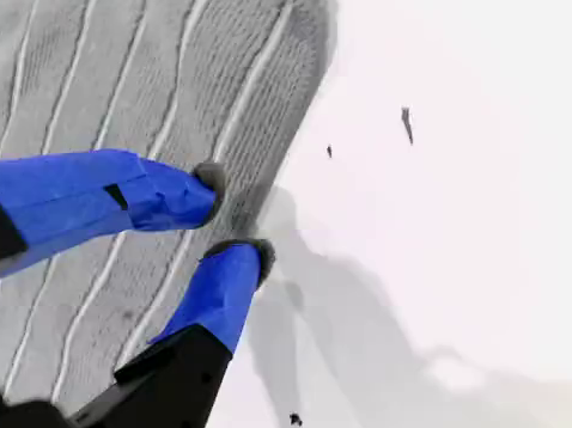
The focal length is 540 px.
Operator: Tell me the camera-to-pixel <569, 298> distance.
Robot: It's roughly 11.7 centimeters from the lens.
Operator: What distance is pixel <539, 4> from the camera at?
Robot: It's about 11.6 centimeters away.
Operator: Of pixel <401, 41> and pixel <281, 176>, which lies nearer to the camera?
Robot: It's pixel <401, 41>.
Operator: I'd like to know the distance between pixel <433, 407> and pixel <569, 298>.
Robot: The distance is about 4.1 centimeters.
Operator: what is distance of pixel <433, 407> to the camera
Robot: I'd say 13.3 centimeters.
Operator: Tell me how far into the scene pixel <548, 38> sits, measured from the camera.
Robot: It's 11.6 centimeters away.
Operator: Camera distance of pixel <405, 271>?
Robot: Pixel <405, 271> sits about 13.5 centimeters away.
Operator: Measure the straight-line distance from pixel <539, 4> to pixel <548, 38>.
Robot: 0.8 centimeters or so.
